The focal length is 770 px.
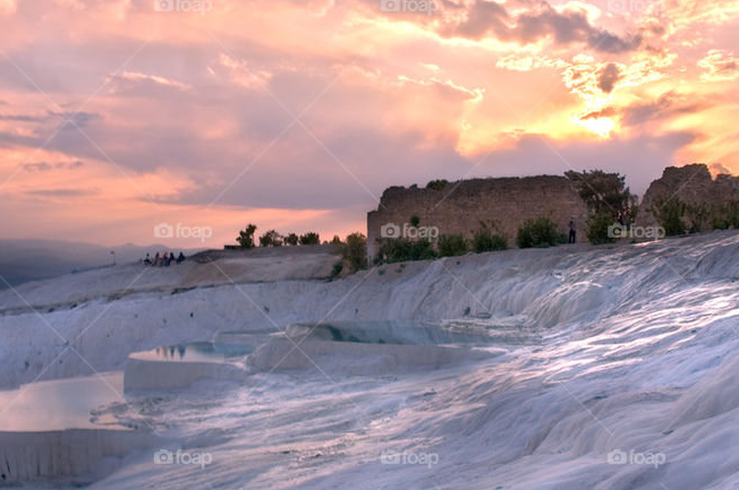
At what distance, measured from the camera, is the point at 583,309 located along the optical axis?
1245cm

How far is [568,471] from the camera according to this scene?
14.4ft

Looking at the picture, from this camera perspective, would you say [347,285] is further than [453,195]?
No

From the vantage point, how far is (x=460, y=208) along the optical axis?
27604 millimetres

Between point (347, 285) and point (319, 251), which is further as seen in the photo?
point (319, 251)

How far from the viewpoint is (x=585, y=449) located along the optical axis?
4901 mm

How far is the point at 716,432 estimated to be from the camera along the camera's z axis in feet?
13.5

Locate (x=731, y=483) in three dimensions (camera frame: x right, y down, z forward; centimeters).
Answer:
(164, 108, 342)

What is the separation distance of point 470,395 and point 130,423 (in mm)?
4560

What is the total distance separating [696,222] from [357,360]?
29.8 feet

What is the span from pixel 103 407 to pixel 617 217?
51.5 ft

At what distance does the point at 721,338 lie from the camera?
248 inches

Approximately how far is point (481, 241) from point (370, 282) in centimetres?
354

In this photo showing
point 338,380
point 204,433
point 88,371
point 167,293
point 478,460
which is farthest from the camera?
point 167,293

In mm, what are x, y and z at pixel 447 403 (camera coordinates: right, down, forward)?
(782, 1596, 7655)

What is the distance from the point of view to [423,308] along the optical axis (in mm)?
19111

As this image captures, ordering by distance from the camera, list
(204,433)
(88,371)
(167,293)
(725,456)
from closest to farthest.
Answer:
1. (725,456)
2. (204,433)
3. (88,371)
4. (167,293)

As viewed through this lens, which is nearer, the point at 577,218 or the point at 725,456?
the point at 725,456

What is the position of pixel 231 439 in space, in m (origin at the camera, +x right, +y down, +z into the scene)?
(-1.53, 2.17, 8.54)

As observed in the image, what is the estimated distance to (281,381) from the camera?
1119 cm

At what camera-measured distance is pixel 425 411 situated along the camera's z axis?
7679mm

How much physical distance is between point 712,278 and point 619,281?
2151 mm

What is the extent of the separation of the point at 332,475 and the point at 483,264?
14.1m
